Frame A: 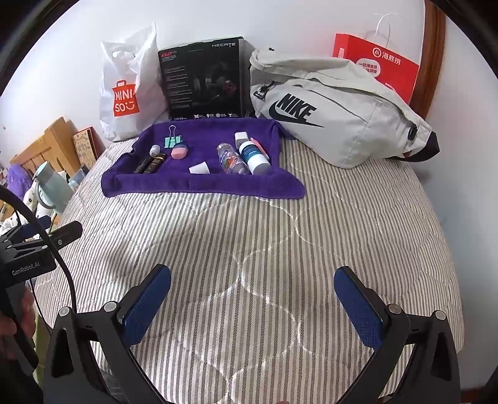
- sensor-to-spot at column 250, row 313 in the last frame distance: 0.205 meters
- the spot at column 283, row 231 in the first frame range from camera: 0.275 meters
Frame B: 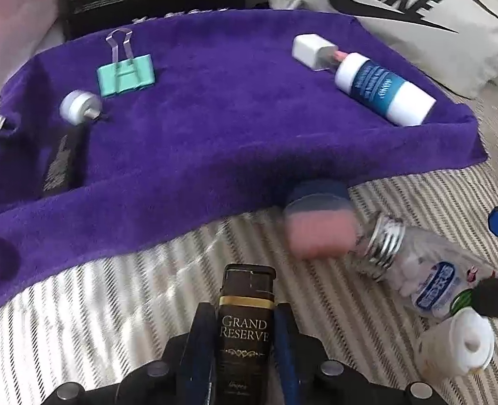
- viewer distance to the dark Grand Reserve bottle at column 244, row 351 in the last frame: 0.103 meters
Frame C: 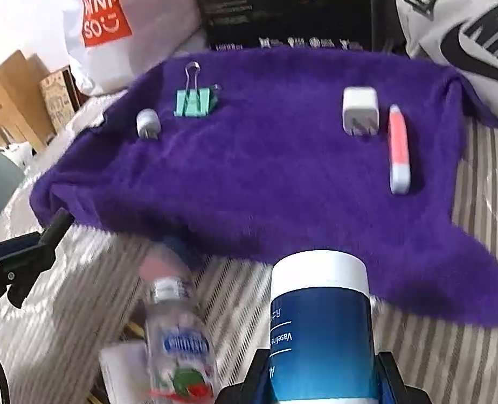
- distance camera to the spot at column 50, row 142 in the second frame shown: 0.172 meters
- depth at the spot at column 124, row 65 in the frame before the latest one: 0.202 meters
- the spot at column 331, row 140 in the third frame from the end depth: 0.323 meters
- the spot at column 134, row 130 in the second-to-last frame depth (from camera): 0.181 meters
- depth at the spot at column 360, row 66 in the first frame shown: 0.251 meters
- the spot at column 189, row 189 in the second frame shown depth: 0.126 meters
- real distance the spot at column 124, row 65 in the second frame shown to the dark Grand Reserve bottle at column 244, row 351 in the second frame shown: 0.215 meters
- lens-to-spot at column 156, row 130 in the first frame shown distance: 0.428 meters
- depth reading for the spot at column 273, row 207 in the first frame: 0.300 meters
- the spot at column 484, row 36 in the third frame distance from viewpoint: 0.182 meters
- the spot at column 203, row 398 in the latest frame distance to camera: 0.135 meters
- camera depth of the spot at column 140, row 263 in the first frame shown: 0.242 meters
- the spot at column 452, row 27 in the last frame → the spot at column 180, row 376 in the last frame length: 0.309 meters
